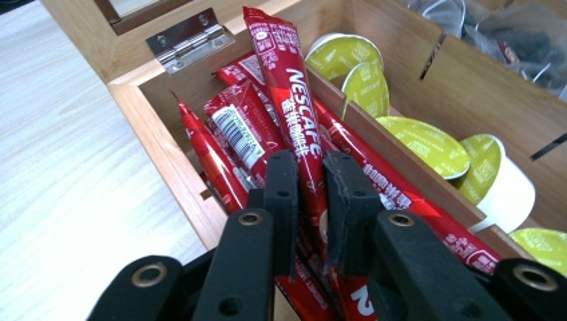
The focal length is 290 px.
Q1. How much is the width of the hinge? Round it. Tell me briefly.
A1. Measured across, the hinge comes to 2 cm.

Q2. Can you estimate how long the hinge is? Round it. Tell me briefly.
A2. The maximum extent of the hinge is roughly 4 cm.

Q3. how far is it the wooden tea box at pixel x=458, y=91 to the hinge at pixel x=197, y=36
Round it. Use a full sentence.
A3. The distance from the wooden tea box at pixel x=458, y=91 to the hinge at pixel x=197, y=36 is 14 cm.

